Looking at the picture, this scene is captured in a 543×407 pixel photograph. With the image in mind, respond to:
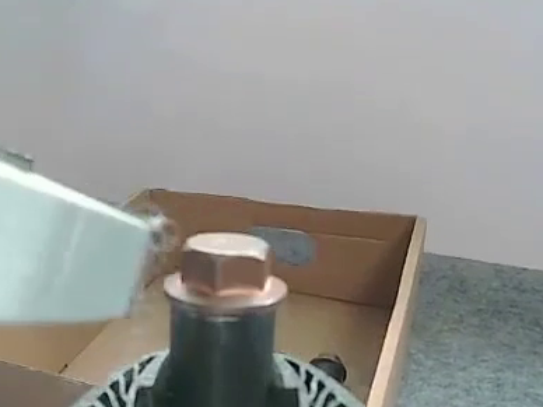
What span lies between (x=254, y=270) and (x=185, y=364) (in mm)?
20

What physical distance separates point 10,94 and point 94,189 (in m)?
0.10

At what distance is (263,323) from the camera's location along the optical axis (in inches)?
4.26

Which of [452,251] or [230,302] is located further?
[452,251]

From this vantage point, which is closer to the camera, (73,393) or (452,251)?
(73,393)

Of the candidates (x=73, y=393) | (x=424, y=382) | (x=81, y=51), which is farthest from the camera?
(x=81, y=51)

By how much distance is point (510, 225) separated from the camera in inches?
17.42

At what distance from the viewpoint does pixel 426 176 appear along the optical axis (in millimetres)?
451

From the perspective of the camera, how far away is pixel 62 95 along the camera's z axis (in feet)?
1.76

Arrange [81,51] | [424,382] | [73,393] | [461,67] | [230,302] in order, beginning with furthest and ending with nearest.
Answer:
[81,51] > [461,67] > [424,382] > [73,393] > [230,302]

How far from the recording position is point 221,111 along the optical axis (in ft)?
1.61

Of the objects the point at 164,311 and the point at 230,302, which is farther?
the point at 164,311

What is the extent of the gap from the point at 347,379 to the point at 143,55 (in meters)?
0.29

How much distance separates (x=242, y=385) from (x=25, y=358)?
0.806 feet

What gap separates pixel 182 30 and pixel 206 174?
113 mm

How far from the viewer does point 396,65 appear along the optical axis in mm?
427

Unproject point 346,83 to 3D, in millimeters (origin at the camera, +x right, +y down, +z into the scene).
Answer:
(52, -83, 445)

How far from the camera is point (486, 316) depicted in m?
0.40

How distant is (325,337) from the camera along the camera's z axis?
1.230ft

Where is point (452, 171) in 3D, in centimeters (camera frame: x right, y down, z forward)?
(12.6, -2.2, 44.3)

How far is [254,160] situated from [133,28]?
0.432 ft

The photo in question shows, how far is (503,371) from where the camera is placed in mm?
345

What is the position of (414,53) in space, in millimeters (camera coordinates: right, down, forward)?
(93, -97, 420)
